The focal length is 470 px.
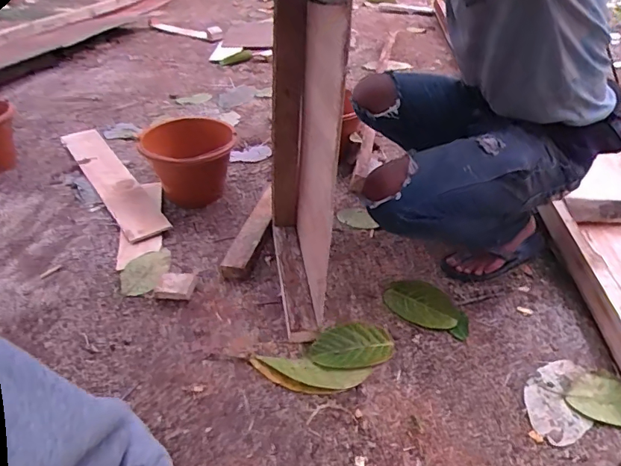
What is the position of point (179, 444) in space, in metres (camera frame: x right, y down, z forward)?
(-0.203, 0.328, 0.737)

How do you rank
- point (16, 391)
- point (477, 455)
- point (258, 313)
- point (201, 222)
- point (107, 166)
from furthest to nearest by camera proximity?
point (107, 166) > point (201, 222) > point (258, 313) > point (477, 455) > point (16, 391)

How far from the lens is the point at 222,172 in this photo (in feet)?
4.163

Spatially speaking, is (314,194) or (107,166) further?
(107,166)

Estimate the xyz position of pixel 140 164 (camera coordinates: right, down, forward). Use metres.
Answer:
(-0.544, -0.219, 1.522)

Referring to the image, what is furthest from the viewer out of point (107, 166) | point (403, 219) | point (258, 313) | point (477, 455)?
point (107, 166)

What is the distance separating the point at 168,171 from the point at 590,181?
1130mm

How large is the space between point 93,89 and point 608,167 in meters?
2.161

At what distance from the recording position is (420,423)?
2.520ft

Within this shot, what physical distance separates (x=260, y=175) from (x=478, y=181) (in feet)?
2.520

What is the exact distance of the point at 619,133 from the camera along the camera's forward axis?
952 millimetres

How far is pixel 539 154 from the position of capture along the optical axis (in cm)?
87.0

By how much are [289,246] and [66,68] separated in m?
1.879

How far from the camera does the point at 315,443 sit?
737mm

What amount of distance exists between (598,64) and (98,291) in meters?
1.100

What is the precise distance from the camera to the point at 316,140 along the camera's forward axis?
37.02 inches

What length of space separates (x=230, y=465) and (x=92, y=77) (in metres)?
2.160

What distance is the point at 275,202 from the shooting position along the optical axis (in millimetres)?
1143

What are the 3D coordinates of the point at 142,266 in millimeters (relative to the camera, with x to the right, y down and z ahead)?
(-378, 75, 1070)

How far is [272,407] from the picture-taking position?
789mm

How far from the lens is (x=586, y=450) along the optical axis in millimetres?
728

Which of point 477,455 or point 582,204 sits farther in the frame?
point 582,204

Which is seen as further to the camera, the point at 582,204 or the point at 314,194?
the point at 582,204
